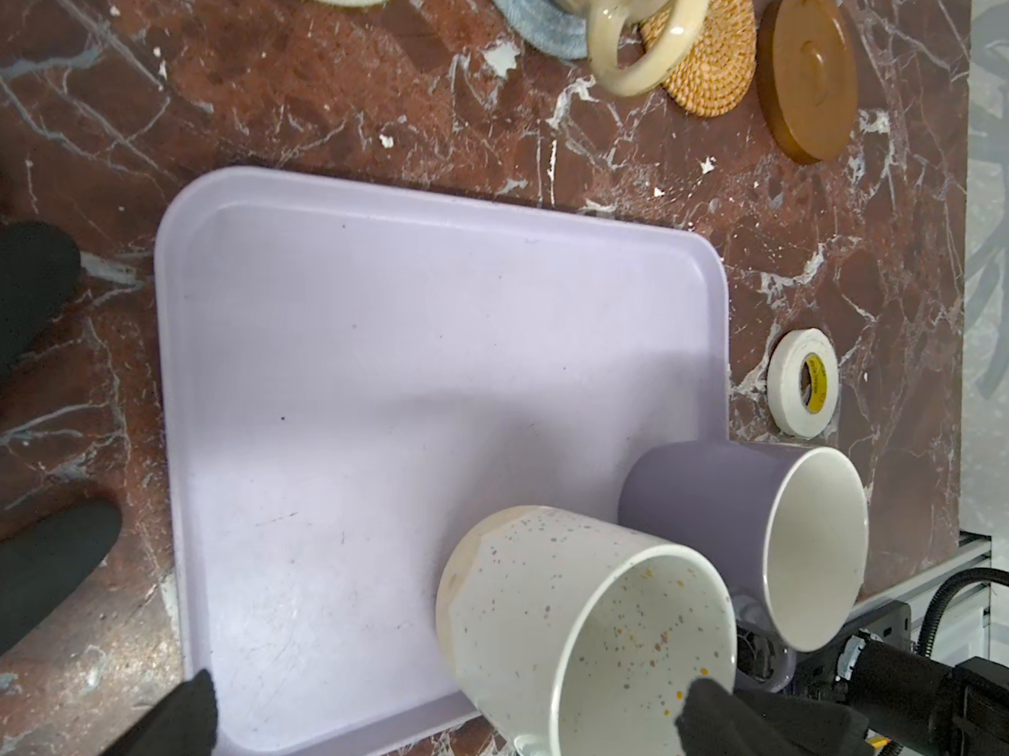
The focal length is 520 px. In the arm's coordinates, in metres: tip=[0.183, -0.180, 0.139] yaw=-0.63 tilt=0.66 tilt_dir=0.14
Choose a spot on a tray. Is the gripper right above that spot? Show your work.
Tray: at (431, 359)
Spot straight below the gripper: (284, 544)
Error right in the picture ~ 0.066 m
Error up in the picture ~ 0.071 m
Picture right, in the arm's axes = (cos(yaw), sin(yaw)) = (cos(-0.63), sin(-0.63)) = (0.808, -0.589)
Picture up, in the arm's axes = (-sin(yaw), cos(yaw)) = (0.589, 0.808)
Move = error right * picture right + error up * picture up = 0.066 * (0.808, -0.589) + 0.071 * (0.589, 0.808) = (0.095, 0.018) m
Target = tip + move = (0.183, -0.180) + (0.095, 0.018) = (0.278, -0.162) m
Length of the move = sqrt(0.095**2 + 0.018**2) = 0.097 m
Lined up (within 0.02 m)? 0.097 >= 0.02, so no
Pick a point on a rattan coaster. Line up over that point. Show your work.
Rattan coaster: at (705, 83)
Spot straight below the gripper: (284, 544)
Error right in the picture ~ 0.251 m
Error up in the picture ~ 0.235 m
Picture right, in the arm's axes = (cos(yaw), sin(yaw)) = (cos(-0.63), sin(-0.63)) = (0.808, -0.589)
Picture up, in the arm's axes = (-sin(yaw), cos(yaw)) = (0.589, 0.808)
Move = error right * picture right + error up * picture up = 0.251 * (0.808, -0.589) + 0.235 * (0.589, 0.808) = (0.341, 0.042) m
Target = tip + move = (0.183, -0.180) + (0.341, 0.042) = (0.524, -0.138) m
Length of the move = sqrt(0.341**2 + 0.042**2) = 0.344 m
Lined up before the move (within 0.02 m)? 0.344 >= 0.02, so no
